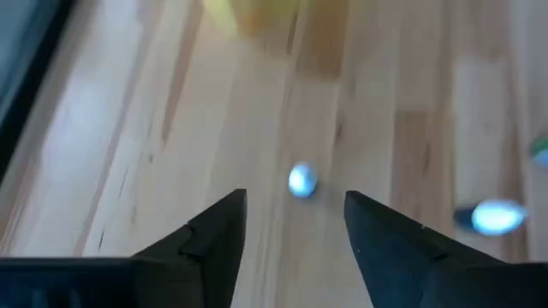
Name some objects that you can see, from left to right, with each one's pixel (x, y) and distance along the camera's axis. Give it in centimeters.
shiny dark blue object: [31, 31]; 26.6 cm
small blue ball: [302, 178]; 16.7 cm
small blue ball: [493, 217]; 15.5 cm

